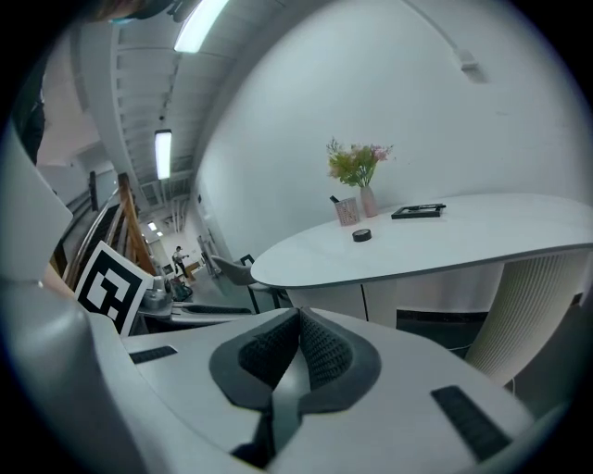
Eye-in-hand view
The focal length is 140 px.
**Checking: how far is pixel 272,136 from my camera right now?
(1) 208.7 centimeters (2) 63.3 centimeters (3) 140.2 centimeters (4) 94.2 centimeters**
4

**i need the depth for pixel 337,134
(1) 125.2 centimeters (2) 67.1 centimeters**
2

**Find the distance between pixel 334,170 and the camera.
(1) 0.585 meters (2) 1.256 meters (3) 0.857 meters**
1

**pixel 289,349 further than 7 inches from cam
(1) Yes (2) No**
2

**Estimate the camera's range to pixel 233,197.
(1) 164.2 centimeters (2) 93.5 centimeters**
1

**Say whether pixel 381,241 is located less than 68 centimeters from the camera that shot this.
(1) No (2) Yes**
2

